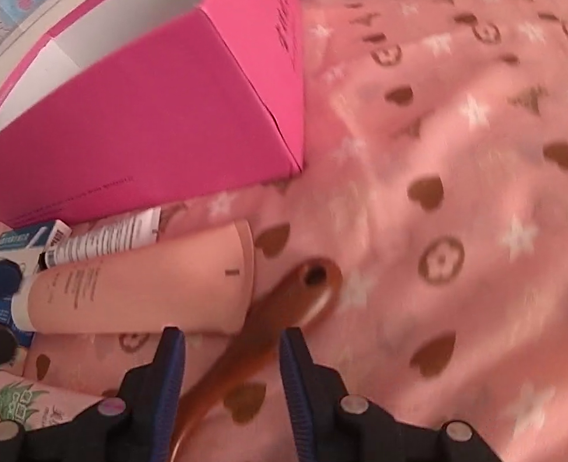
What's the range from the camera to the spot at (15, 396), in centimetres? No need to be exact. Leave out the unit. 15
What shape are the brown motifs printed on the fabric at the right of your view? Several are hearts, and one is a round ring with a flower-like shape inside.
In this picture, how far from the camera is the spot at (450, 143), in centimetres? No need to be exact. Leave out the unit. 16
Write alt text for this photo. A gripper reaches over a brown handle-like object on a patterned pink cloth, beside several tubes and a bright pink box.
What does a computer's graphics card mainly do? It processes and renders images and video for the display.
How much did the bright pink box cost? Can't tell from the photo.
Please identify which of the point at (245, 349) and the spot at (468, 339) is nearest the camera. spot at (468, 339)
